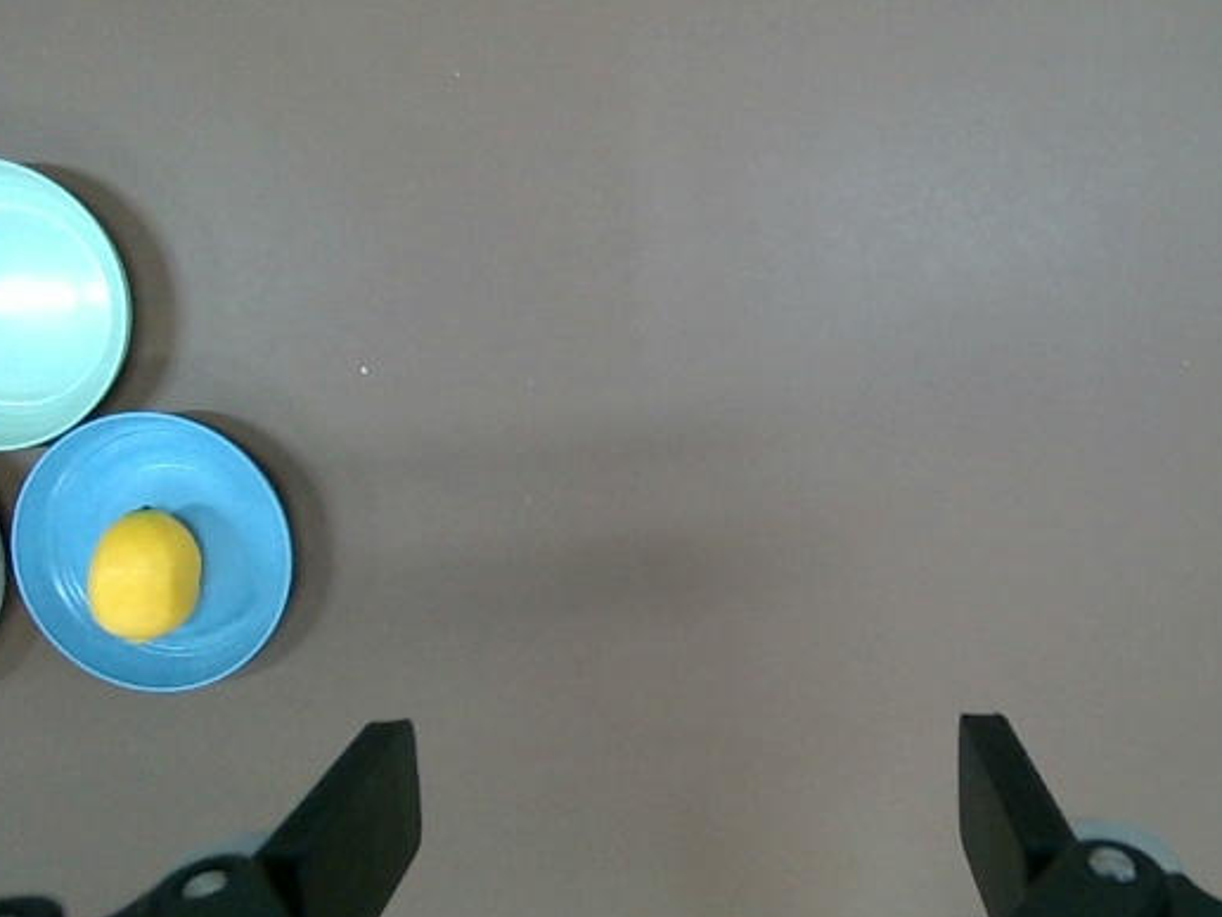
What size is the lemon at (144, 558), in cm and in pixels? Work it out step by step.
Physical size: about 8.7 cm
Edges: (144, 510), (144, 640)
Apparent size = 640 - 510 = 130 px
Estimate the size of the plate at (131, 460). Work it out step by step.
Physical size: about 19.6 cm
Edges: (13, 552), (292, 552)
Apparent size = 292 - 13 = 279 px
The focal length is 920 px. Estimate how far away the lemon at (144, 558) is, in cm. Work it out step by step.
Depth = focal length * physical size / apparent size = 920 * 8.7 / 130 = 61.6 cm
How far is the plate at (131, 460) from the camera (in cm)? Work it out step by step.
Depth = focal length * physical size / apparent size = 920 * 19.6 / 279 = 64.6 cm
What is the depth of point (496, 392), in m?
0.631
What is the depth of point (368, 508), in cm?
64.5
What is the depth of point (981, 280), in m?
0.606
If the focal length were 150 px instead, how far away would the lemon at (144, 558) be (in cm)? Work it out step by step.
Depth = focal length * physical size / apparent size = 150 * 8.7 / 130 = 10.0 cm
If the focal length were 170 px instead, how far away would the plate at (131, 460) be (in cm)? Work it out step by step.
Depth = focal length * physical size / apparent size = 170 * 19.6 / 279 = 11.9 cm
